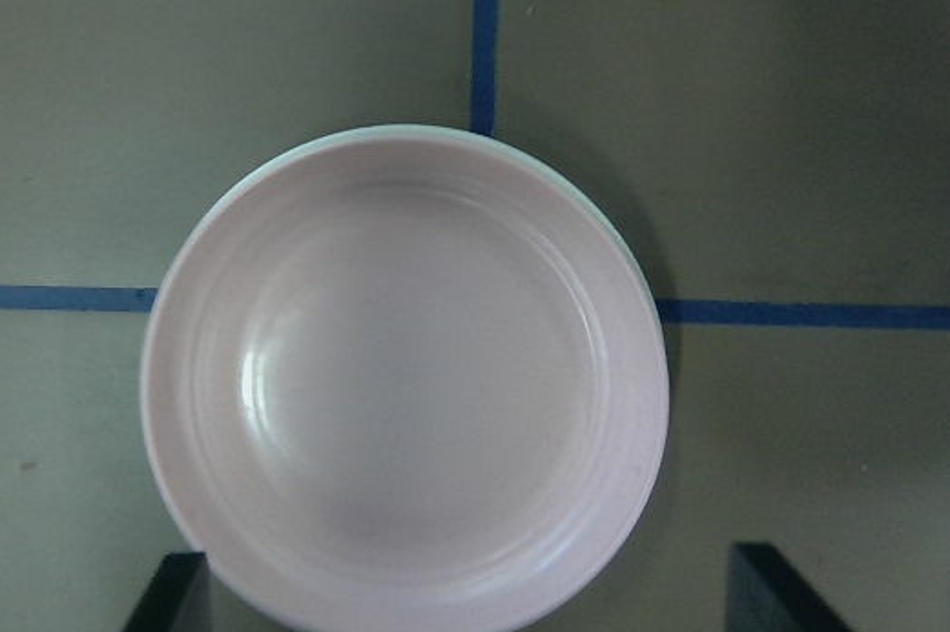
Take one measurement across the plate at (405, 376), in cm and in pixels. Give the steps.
Real size ≈ 21.3 cm
Edge pixels: (141, 388), (666, 388)
Size in the image = 666 - 141 = 525 px
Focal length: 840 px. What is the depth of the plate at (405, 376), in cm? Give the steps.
Distance from the camera = focal length * real size / size in the image = 840 * 21.3 / 525 = 34.1 cm
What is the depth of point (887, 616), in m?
0.392
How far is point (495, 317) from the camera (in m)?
0.363
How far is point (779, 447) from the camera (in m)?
0.378
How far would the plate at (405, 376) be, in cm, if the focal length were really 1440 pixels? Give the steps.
Distance from the camera = focal length * real size / size in the image = 1440 * 21.3 / 525 = 58.4 cm
